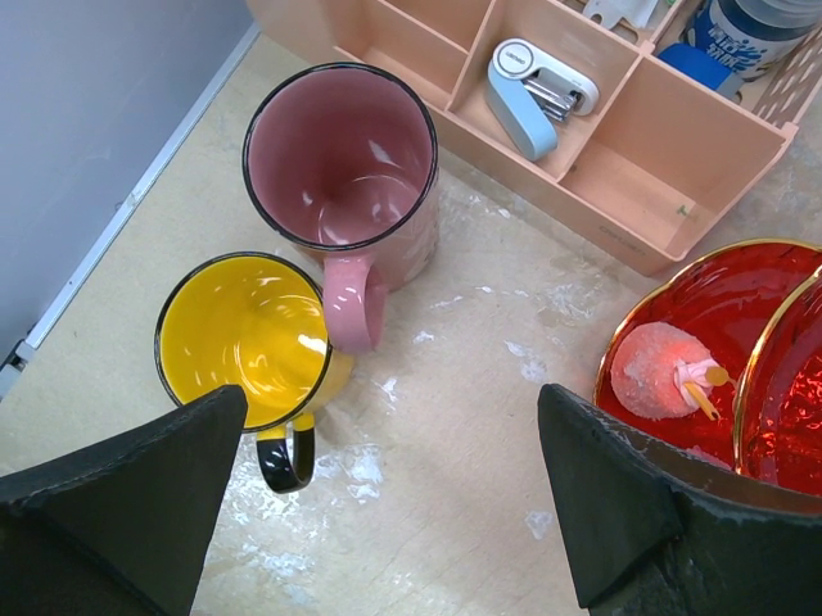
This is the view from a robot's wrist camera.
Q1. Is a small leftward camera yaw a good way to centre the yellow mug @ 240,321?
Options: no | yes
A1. yes

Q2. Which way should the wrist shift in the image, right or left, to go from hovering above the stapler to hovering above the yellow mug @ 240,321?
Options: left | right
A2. left

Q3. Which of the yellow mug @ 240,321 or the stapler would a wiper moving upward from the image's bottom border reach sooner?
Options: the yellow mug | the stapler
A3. the yellow mug

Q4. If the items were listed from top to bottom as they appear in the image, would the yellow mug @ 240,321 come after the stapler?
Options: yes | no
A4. yes

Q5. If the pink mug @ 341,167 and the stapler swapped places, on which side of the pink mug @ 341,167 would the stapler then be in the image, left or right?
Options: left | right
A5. left

